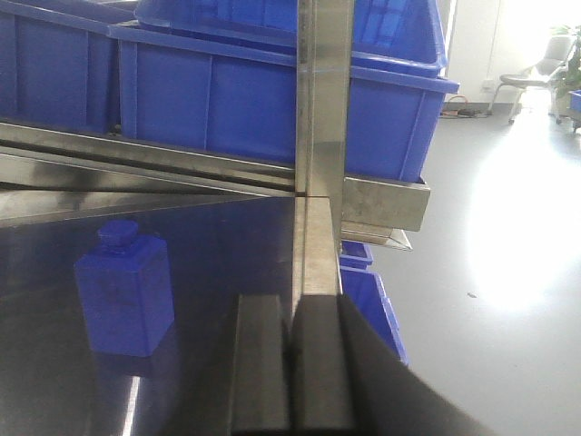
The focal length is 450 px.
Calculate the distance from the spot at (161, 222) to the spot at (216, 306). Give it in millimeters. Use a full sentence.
The spot at (161, 222) and the spot at (216, 306) are 187 mm apart.
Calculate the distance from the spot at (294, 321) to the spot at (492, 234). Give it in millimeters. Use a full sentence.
The spot at (294, 321) and the spot at (492, 234) are 2164 mm apart.
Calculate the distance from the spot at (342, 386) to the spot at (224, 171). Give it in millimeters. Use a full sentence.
The spot at (342, 386) and the spot at (224, 171) are 559 mm apart.
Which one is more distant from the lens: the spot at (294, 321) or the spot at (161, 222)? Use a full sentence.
Between the spot at (294, 321) and the spot at (161, 222), the more distant from the lens is the spot at (161, 222).
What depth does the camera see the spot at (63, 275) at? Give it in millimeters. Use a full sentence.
From where the picture was taken, the spot at (63, 275) is about 398 mm away.
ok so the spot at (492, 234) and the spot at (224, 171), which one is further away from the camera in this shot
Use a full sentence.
Comparing how far the spot at (492, 234) and the spot at (224, 171) are from the camera, the farther is the spot at (492, 234).
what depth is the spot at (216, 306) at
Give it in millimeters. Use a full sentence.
The spot at (216, 306) has a depth from the camera of 359 mm.
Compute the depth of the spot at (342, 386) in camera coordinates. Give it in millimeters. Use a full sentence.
The depth at the spot at (342, 386) is 82 mm.
